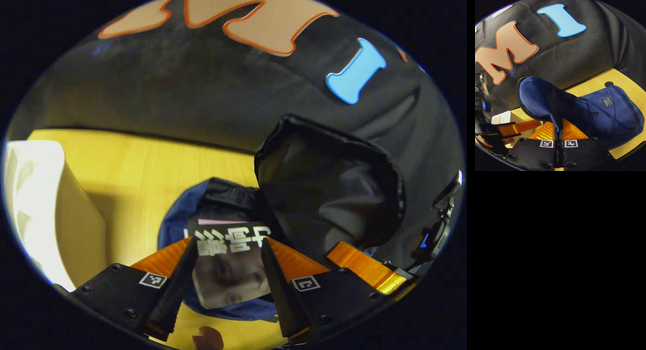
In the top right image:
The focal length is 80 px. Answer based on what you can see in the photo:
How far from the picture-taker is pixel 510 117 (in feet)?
0.856

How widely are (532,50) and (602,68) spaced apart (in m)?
0.403

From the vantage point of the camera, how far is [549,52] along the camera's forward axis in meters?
0.308

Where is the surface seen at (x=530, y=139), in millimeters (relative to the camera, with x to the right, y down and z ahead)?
(-34, 70, 59)

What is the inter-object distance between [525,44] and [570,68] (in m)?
0.260

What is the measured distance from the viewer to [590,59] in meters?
0.351

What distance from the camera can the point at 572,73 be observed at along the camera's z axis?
40.2 cm

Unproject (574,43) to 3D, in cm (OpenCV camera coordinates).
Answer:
(6.7, -21.8, 28.9)

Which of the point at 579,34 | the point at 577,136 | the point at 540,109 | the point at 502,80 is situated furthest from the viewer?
the point at 502,80

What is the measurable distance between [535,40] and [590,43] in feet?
0.823

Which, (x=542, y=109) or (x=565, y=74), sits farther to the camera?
(x=565, y=74)

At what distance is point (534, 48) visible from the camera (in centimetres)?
28.2

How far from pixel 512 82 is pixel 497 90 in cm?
16.6

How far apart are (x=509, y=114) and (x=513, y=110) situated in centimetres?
40.1

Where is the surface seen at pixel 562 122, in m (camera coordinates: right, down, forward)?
(0.004, 0.072, 0.115)

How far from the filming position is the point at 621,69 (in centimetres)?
38.1

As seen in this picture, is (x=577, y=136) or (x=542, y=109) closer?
(x=577, y=136)

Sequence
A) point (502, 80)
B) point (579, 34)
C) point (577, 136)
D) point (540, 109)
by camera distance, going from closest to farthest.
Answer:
1. point (577, 136)
2. point (540, 109)
3. point (579, 34)
4. point (502, 80)

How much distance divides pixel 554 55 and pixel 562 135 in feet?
1.101

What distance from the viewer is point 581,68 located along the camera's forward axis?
0.384 metres

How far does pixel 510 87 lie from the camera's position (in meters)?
0.394

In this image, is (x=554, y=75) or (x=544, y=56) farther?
(x=554, y=75)

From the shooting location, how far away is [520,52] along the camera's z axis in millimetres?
277
